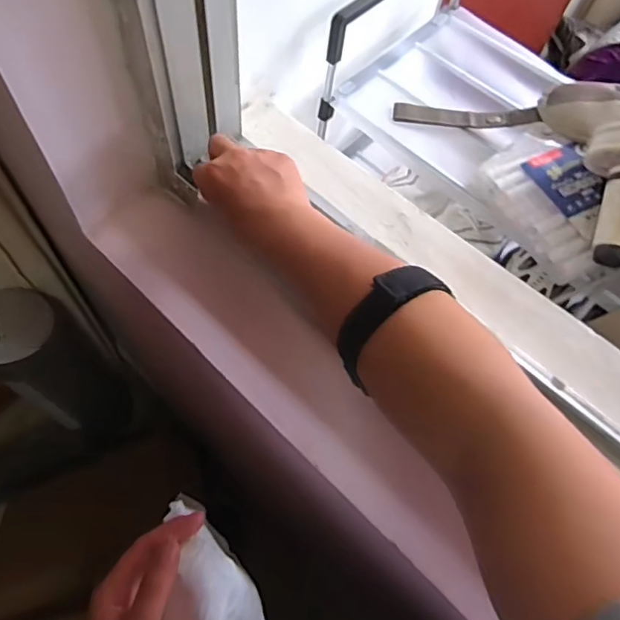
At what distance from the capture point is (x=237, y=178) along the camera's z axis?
1.378 feet

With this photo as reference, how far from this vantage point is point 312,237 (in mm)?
377

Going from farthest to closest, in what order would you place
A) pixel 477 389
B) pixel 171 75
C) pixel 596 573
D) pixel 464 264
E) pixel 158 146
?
pixel 464 264 > pixel 158 146 > pixel 171 75 > pixel 477 389 > pixel 596 573

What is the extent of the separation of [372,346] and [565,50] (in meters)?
1.475

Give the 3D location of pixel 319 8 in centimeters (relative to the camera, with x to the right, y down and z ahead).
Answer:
(1.1, -36.3, 60.1)

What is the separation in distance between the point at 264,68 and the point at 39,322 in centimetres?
50.3

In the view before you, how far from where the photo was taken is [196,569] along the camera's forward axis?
1.293ft

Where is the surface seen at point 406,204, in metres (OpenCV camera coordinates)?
(0.102, -0.120, 0.588)

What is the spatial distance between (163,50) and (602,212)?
0.465 m

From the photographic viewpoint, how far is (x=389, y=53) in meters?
0.723

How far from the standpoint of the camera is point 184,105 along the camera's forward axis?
0.452 metres

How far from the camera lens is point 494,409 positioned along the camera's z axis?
288 mm

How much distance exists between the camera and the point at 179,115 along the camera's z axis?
457mm

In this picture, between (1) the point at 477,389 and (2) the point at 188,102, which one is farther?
(2) the point at 188,102

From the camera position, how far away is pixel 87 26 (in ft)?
1.186

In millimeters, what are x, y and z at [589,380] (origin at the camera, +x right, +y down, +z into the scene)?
(252, 58, 540)

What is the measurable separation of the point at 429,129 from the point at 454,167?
65 mm

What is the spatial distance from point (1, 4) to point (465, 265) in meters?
0.456

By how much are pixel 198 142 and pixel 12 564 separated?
3.400ft

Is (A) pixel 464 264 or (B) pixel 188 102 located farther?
(A) pixel 464 264

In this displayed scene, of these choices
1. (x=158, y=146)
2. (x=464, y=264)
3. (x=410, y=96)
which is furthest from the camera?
(x=410, y=96)

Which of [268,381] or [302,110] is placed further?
[302,110]

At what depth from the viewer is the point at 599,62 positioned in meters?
1.359
